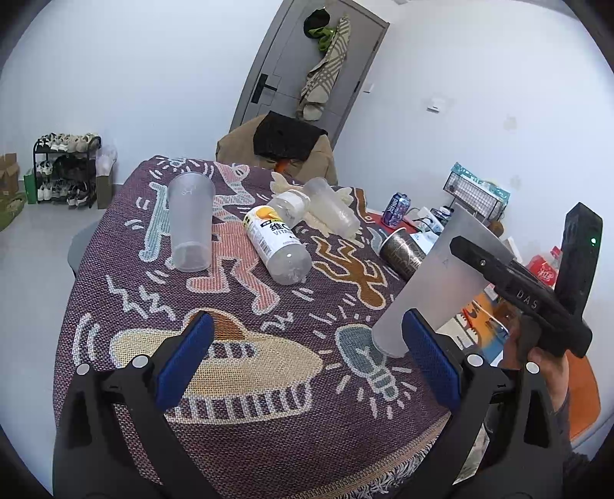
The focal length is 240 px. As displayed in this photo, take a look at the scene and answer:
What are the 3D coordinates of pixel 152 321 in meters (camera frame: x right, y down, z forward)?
(-0.169, 0.082, 0.209)

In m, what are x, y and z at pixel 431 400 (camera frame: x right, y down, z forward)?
(0.177, 0.220, 0.249)

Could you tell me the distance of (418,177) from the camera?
119.1 centimetres

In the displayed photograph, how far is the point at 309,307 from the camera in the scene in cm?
32.8

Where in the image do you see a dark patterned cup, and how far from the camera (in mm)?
[403,250], 474 mm

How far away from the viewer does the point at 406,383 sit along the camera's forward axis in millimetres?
265

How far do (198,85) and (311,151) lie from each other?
3.422 ft

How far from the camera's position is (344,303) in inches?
14.29

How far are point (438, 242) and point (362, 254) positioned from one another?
303 mm

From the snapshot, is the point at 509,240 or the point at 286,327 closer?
the point at 286,327

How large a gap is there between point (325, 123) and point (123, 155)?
1.649 m

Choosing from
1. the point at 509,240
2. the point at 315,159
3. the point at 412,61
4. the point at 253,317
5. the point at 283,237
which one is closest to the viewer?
the point at 253,317

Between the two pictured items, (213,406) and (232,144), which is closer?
(213,406)

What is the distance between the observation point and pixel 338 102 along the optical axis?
168.7 cm

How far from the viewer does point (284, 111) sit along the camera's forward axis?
5.240 feet

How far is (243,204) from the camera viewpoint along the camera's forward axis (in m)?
0.498

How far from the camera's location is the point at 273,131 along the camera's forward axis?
1.016 metres

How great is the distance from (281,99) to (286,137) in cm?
78.6

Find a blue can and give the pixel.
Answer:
(397, 209)

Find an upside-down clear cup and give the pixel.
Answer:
[191, 223]

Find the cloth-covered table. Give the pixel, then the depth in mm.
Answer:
(246,441), 152 mm
